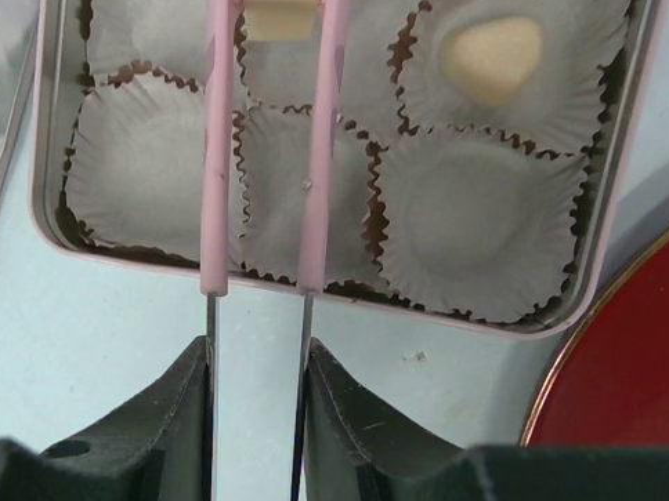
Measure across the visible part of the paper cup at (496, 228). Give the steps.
Physical span ≈ 6.0 cm
Endpoints: (386, 211), (574, 241)
Span in pixels = √((574 − 386)² + (241 − 211)²) = 190 px
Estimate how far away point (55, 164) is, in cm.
19.5
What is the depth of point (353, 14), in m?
0.200
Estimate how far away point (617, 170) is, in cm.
15.2
